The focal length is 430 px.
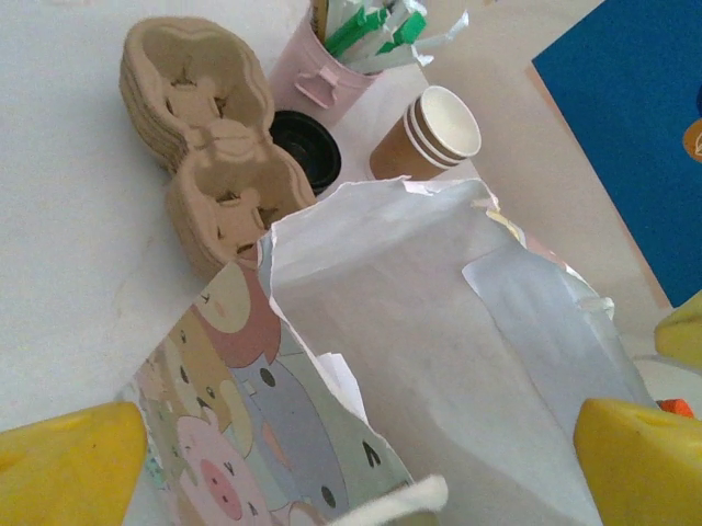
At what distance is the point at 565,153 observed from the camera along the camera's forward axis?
2.133 ft

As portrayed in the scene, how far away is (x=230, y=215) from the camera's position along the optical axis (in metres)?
0.354

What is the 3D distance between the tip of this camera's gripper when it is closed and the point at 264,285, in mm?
39

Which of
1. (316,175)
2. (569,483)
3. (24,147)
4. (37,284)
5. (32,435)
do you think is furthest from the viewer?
(316,175)

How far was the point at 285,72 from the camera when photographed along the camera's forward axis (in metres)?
0.425

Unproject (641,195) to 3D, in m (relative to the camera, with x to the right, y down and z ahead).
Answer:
(0.404, -0.093, 0.597)

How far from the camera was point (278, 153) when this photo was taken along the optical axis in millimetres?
352

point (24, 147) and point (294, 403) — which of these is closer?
point (294, 403)

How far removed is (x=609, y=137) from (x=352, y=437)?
0.659 meters

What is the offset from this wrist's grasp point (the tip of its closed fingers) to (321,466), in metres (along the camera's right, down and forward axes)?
(-0.010, 0.020, 0.021)

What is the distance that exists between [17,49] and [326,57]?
0.251m

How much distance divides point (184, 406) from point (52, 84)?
327mm

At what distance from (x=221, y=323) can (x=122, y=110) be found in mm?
336

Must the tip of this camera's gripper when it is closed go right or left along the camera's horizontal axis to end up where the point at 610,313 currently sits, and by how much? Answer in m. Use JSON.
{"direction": "right", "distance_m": 0.101}

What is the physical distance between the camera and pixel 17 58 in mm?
343

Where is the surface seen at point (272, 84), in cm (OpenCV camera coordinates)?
(-8.2, -18.3, 44.3)

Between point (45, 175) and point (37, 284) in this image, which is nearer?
point (37, 284)

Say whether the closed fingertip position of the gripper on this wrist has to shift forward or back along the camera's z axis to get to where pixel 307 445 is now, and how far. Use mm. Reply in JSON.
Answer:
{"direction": "forward", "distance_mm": 24}

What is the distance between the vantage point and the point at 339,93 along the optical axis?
1.377 ft

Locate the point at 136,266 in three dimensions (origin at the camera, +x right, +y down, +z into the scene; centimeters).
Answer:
(-16.8, 0.3, 33.5)

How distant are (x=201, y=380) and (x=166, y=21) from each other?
30.3cm

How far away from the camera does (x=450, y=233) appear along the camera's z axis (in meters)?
0.181

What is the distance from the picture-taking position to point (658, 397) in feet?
2.132

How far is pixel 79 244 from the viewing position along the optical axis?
318 millimetres

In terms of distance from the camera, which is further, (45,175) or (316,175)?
(316,175)

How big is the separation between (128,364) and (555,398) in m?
0.276

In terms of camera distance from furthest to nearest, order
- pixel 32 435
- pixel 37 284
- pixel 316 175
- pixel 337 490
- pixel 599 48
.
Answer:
pixel 599 48, pixel 316 175, pixel 37 284, pixel 337 490, pixel 32 435
